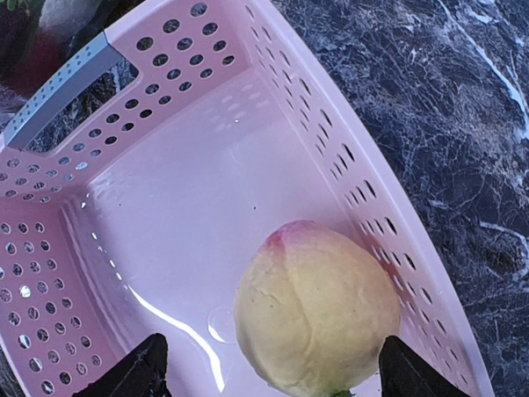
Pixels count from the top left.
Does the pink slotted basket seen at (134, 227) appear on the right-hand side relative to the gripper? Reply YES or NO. NO
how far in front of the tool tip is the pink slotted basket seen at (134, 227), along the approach 0.097 m
